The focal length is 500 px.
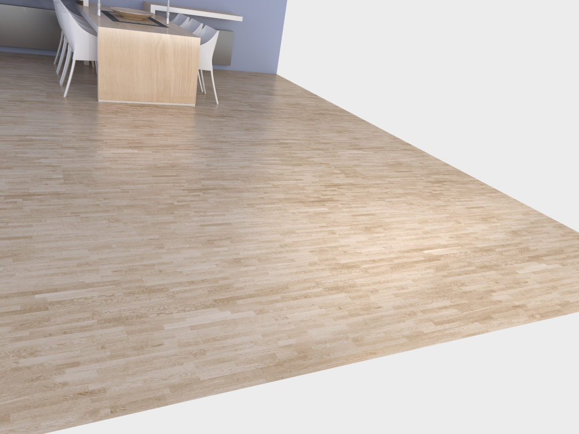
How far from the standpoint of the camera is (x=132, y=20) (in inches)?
223

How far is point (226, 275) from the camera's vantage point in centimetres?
252

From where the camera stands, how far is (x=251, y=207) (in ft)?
10.9

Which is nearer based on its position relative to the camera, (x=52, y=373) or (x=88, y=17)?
(x=52, y=373)

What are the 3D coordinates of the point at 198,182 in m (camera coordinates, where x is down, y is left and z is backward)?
(-0.25, 0.64, -3.56)

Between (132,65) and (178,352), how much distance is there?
387cm

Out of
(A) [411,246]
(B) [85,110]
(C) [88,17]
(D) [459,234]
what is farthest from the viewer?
(C) [88,17]

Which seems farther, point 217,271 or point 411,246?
point 411,246

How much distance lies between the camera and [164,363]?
6.23 feet

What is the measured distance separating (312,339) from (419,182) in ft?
8.36

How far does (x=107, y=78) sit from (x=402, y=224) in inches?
131

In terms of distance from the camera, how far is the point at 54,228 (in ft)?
8.76

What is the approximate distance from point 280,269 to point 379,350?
711mm

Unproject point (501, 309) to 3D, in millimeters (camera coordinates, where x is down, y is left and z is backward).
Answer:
(488, -1112, -2633)

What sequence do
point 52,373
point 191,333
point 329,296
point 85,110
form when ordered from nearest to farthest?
1. point 52,373
2. point 191,333
3. point 329,296
4. point 85,110

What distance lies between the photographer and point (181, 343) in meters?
2.01

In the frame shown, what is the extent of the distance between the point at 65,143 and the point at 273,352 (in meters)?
2.67

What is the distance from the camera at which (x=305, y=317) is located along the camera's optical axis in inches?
90.7

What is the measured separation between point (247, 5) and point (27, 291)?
21.3 feet

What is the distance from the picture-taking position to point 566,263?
130 inches

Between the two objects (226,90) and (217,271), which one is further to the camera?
(226,90)

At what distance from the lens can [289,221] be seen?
10.5 ft

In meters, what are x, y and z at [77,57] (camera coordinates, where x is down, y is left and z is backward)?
(-1.57, 2.09, -4.93)
